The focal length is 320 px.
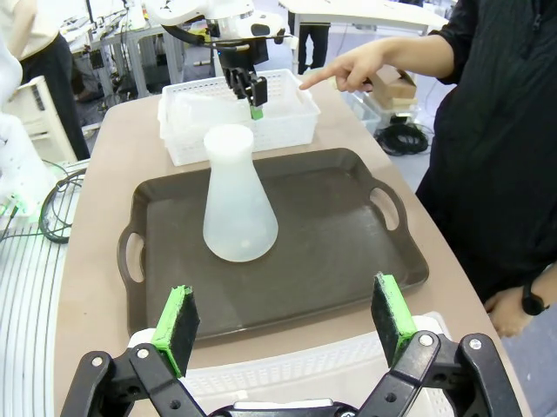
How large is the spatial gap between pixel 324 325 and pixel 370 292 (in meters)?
0.08

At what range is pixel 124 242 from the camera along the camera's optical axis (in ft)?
1.33

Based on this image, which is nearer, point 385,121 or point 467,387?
point 467,387

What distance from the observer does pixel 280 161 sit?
0.52 metres

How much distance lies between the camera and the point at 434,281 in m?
0.40

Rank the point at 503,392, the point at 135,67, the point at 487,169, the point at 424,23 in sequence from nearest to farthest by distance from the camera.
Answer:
the point at 503,392, the point at 487,169, the point at 424,23, the point at 135,67

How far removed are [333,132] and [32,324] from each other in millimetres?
748

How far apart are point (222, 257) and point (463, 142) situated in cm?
41.3

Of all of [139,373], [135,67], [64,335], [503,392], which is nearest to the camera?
[503,392]

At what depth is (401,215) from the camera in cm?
43.5

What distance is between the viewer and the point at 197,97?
1.841 feet

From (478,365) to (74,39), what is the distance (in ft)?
8.35

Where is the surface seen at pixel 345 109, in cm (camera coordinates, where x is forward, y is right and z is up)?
(68.9, 15.2, 24.5)

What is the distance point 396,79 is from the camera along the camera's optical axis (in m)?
1.99

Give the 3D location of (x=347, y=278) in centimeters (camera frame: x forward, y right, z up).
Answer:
(40.6, 9.1, -8.3)

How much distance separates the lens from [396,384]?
0.08 meters

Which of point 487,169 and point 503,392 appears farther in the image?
point 487,169

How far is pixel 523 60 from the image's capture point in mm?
288

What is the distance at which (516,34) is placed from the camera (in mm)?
286

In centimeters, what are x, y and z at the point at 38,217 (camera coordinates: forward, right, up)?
(64.8, -62.3, -0.4)

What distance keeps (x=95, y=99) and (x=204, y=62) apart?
1273 mm

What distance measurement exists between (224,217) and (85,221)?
0.948 ft
